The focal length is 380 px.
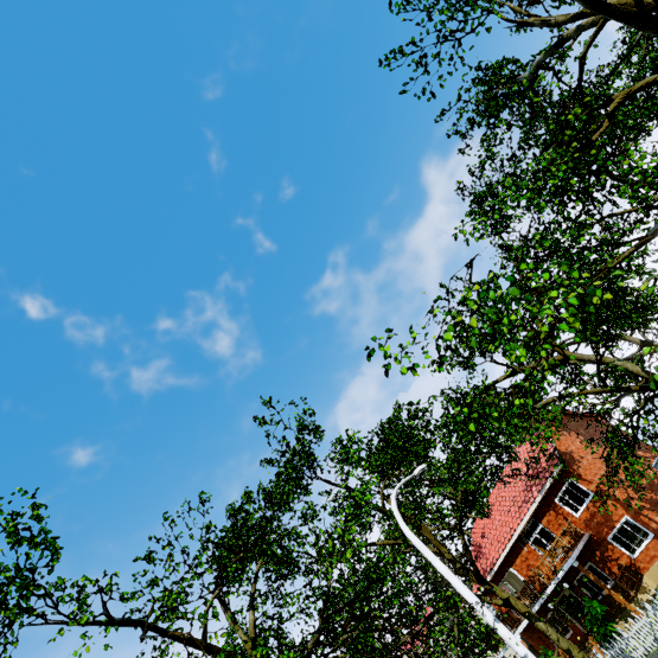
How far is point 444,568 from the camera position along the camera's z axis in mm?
9227

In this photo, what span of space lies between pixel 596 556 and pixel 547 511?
125 inches

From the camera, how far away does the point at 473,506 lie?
782 inches

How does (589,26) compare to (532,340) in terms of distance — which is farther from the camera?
(589,26)

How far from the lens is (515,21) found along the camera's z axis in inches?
359

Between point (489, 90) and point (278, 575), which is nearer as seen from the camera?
point (489, 90)

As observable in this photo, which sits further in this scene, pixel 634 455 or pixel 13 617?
pixel 634 455

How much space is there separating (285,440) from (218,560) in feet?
16.2

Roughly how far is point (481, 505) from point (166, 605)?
16.3 m

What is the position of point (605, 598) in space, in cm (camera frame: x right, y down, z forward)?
(1500, 1463, 2058)

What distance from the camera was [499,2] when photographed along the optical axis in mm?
9612

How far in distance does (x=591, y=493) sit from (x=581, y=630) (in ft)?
29.6

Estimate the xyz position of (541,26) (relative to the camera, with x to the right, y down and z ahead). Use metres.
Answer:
(4.95, -7.04, 8.79)

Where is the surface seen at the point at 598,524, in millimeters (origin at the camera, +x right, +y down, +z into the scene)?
(15743, 11461, 22155)

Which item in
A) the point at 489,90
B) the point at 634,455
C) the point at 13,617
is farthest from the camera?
the point at 634,455

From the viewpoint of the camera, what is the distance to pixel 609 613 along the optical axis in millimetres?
22202

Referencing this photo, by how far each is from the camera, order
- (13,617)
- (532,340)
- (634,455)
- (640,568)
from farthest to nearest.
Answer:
(640,568) > (634,455) > (13,617) > (532,340)

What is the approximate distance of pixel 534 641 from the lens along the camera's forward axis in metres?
25.8

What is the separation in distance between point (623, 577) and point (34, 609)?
27.8m

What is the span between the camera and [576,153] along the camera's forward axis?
8668 mm

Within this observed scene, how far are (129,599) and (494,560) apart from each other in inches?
1021

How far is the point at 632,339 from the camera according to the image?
2393cm

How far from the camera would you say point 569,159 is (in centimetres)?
798
